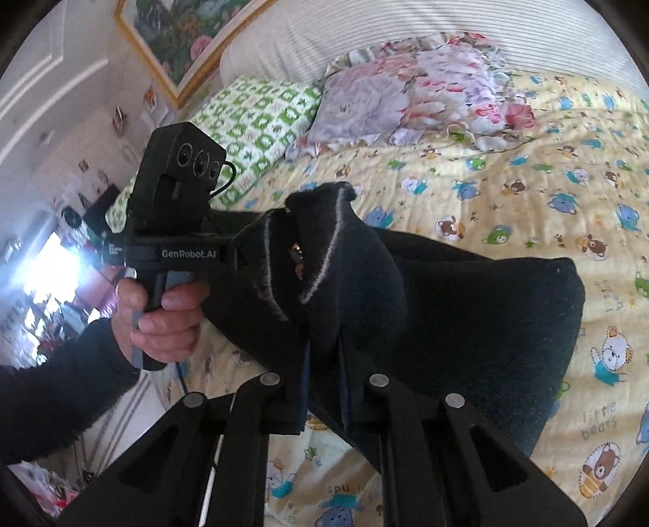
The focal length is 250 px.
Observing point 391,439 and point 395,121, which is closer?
point 391,439

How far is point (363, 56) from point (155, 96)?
1594 millimetres

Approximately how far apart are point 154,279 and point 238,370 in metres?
0.104

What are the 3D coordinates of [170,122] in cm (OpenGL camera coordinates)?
(-107.9, 101.9, -129.7)

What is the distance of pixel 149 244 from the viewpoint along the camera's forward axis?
0.419 ft

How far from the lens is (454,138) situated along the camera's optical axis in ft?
0.881

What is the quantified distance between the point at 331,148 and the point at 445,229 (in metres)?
0.272

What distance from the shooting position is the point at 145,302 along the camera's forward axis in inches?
5.61

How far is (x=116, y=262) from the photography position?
0.405 ft

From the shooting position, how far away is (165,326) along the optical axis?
14.9 cm

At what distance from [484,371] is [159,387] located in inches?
13.10

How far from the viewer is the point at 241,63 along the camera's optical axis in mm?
529

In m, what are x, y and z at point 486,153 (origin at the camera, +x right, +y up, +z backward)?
(0.204, 0.141, -0.238)

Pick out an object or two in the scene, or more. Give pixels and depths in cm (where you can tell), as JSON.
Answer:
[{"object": "framed painting", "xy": [179, 36]}, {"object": "striped headboard", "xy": [406, 23]}, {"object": "floral pillow", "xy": [418, 94], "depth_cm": 28.8}, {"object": "pants", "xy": [357, 275]}, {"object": "green patterned pillow", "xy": [260, 122], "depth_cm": 46.7}]

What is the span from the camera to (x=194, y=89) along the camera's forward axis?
3.142ft

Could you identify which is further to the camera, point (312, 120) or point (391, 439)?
point (312, 120)

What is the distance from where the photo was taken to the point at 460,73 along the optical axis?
0.831 ft

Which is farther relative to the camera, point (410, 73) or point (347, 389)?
point (410, 73)
